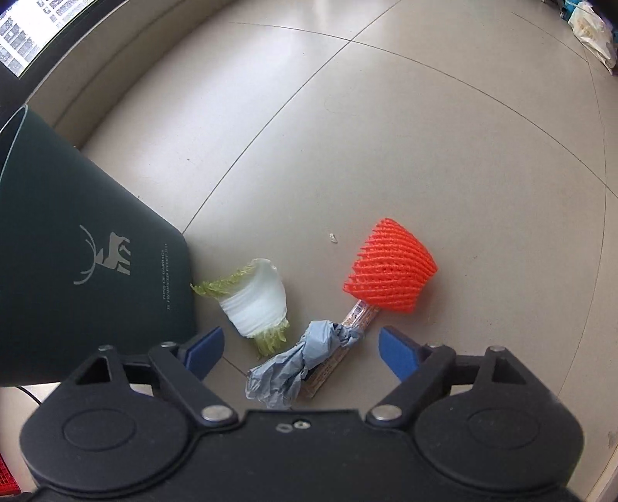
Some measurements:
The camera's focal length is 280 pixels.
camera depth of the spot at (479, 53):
41.8 centimeters
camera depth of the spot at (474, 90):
39.2 centimeters
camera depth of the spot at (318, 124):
40.3 centimeters
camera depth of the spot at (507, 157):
34.9 centimeters
